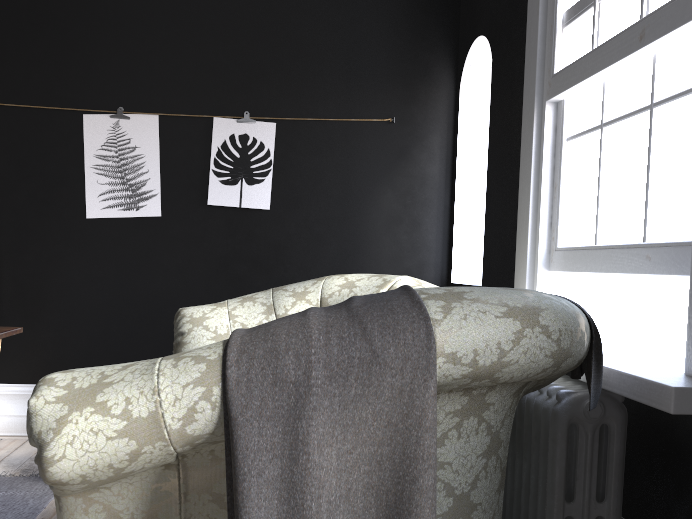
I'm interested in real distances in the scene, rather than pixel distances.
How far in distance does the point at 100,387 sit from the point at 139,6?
467 cm

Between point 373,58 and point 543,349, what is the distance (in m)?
4.47

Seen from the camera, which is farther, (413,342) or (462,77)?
(462,77)

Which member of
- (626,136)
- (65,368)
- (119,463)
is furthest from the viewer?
(65,368)

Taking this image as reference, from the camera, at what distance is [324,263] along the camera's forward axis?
19.6 feet

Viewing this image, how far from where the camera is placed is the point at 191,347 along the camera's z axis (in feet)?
13.3

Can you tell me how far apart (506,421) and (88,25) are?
4633mm

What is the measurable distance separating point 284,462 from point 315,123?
4.54m

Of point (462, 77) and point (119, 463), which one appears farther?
point (462, 77)

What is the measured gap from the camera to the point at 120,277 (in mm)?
5844

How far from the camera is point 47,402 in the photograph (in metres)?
1.65

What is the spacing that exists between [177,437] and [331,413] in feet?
0.93

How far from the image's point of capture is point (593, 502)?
2.66 meters

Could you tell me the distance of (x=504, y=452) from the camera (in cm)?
213

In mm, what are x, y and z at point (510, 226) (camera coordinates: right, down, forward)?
(858, -172, 4597)

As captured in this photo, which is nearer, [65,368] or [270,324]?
[270,324]

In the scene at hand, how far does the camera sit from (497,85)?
500 cm

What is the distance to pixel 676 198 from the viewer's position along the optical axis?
2683 mm

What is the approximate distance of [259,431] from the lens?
1.60 metres

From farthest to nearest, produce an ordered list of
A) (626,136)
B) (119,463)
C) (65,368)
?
(65,368), (626,136), (119,463)

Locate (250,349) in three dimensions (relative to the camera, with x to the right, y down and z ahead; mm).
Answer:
(-176, 167, 1646)

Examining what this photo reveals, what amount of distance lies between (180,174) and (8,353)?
5.18ft

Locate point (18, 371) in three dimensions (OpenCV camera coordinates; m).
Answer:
(-2.09, 0.72, 5.78)
